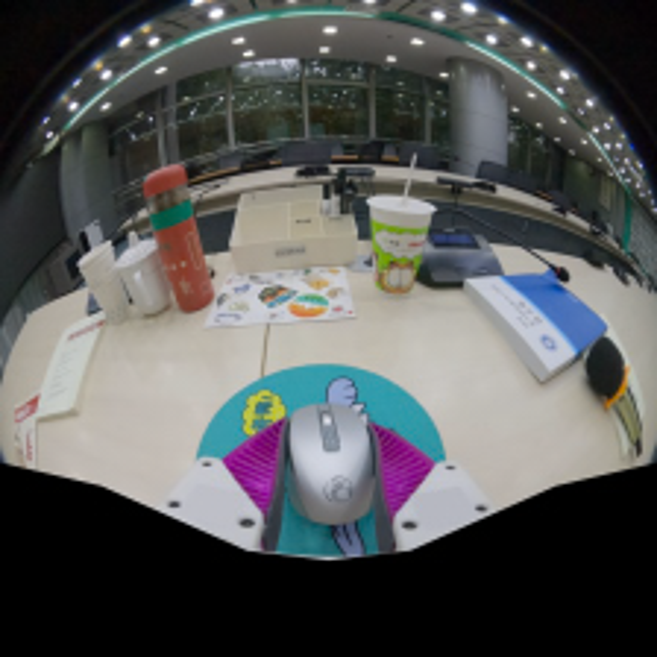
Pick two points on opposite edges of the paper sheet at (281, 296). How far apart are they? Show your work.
True size ≈ 20.6 cm
Edges: (216, 300), (348, 292)
Size in pixels = √((348 - 216)² + (300 - 292)²) = 132 px
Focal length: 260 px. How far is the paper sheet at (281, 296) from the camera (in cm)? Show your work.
Depth = focal length × true size / size in pixels = 260 × 20.6 / 132 = 40.6 cm
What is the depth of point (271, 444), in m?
0.116
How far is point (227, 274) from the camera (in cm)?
44.7
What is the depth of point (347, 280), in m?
0.412
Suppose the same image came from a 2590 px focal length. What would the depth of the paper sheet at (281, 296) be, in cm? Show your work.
Depth = focal length × true size / size in pixels = 2590 × 20.6 / 132 = 404.2 cm
